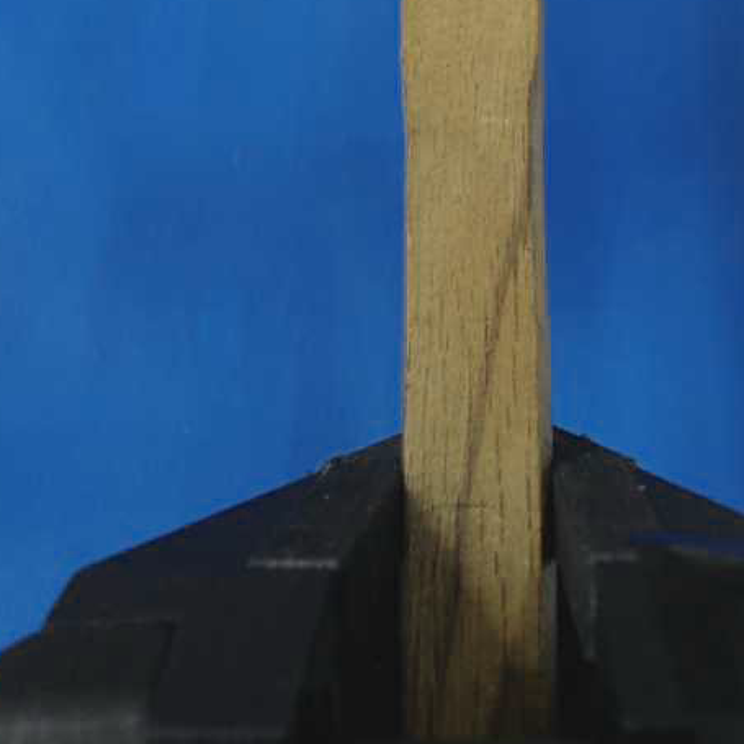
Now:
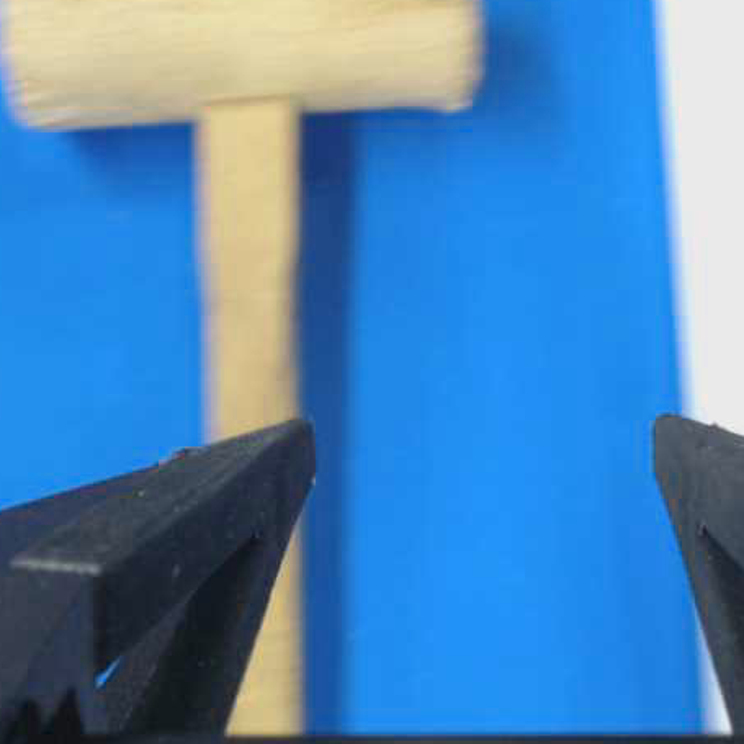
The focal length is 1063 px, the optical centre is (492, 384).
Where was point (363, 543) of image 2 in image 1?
hidden
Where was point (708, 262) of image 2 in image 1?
out of view
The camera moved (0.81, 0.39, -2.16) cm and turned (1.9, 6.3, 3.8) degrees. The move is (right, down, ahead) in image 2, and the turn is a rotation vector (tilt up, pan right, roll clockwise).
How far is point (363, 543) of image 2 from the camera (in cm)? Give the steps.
Same point in image 1: hidden, so can't triangulate
Estimated depth: about 27.2 cm
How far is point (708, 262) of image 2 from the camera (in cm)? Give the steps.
Same point in image 1: out of view, so can't triangulate
Estimated depth: about 29.6 cm
